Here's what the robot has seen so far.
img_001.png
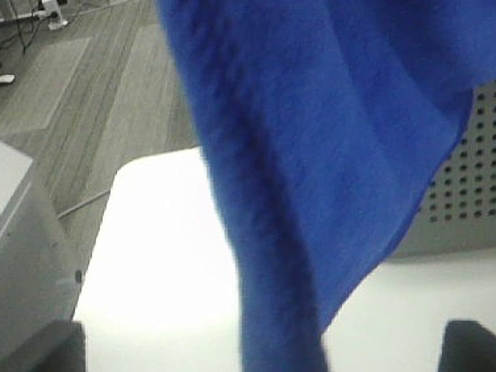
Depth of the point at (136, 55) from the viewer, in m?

3.19 meters

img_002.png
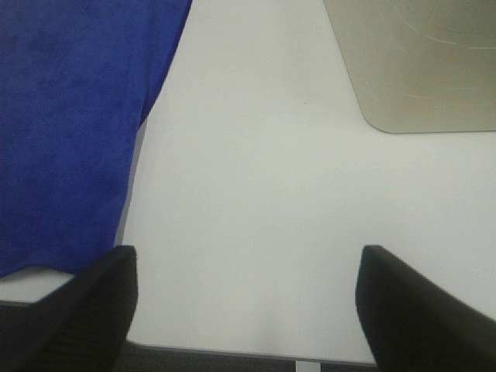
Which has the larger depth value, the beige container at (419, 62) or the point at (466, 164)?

the point at (466, 164)

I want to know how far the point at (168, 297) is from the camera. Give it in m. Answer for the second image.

0.32 meters

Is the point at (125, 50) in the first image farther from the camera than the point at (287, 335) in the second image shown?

yes

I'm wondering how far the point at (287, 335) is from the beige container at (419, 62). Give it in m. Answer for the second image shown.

0.26 meters

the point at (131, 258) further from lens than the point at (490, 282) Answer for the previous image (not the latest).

yes

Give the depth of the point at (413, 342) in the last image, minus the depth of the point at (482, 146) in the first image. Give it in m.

-0.34 meters

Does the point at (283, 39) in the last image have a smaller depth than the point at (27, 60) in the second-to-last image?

yes

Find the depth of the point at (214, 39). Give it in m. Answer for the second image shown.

0.50 meters

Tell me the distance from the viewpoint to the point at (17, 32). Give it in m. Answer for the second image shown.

0.46 meters

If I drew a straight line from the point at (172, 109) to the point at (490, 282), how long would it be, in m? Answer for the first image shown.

2.23 meters

